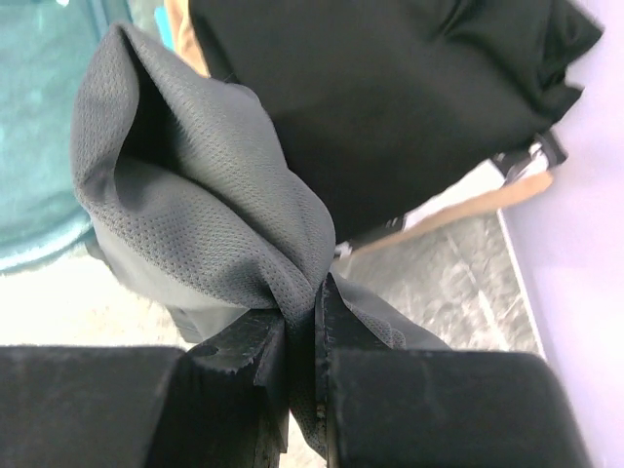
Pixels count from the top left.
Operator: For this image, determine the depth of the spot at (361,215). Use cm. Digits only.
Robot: 24.0
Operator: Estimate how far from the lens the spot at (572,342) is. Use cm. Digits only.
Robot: 34.8
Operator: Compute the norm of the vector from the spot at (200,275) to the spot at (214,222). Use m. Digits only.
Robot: 0.014
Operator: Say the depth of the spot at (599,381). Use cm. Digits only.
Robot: 33.8
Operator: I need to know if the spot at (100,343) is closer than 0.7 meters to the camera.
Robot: yes
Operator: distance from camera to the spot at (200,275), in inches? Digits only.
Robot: 3.8
